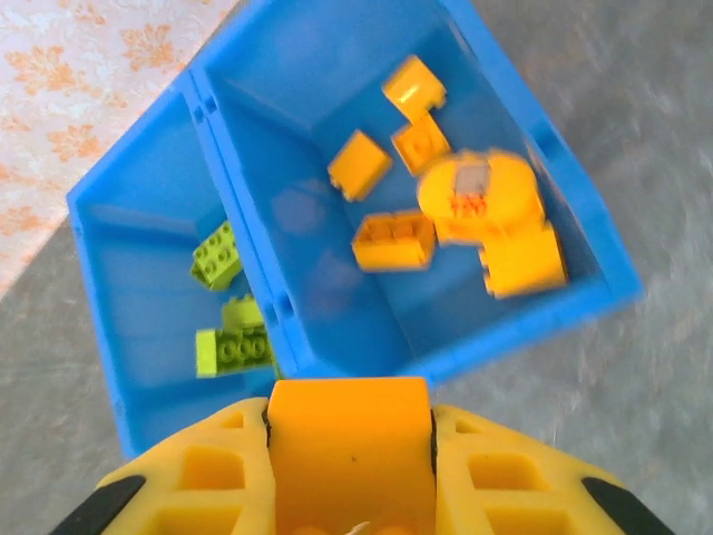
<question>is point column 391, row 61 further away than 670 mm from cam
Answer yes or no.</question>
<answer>no</answer>
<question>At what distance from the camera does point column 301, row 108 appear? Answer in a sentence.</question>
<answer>It's 329 mm away.</answer>
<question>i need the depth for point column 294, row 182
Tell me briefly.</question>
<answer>About 288 mm.</answer>
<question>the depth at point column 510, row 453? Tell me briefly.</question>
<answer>About 69 mm from the camera.</answer>
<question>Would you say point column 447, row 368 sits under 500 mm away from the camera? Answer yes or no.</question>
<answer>yes</answer>
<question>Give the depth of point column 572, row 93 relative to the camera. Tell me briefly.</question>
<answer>Looks like 268 mm.</answer>
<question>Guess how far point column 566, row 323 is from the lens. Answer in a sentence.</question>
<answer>I'd estimate 211 mm.</answer>
